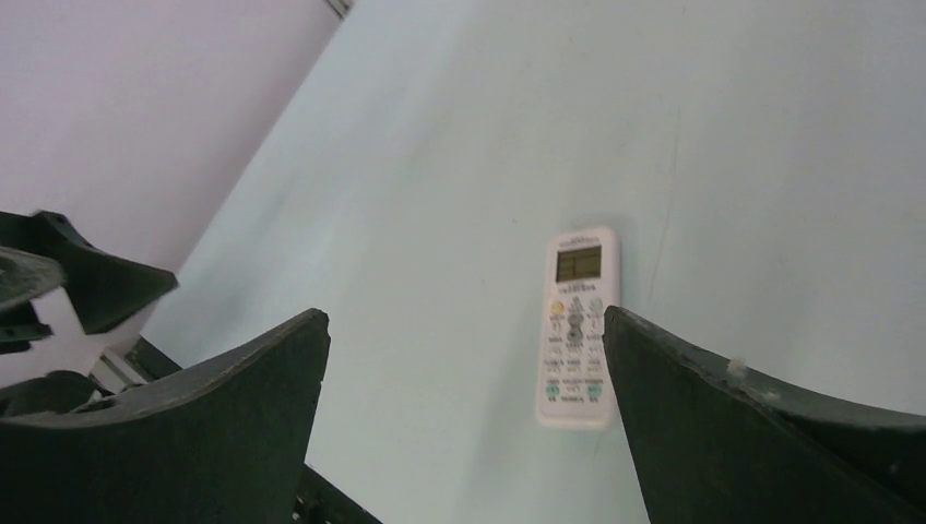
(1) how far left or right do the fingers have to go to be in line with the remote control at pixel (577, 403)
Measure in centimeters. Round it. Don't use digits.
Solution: Right: six centimetres.
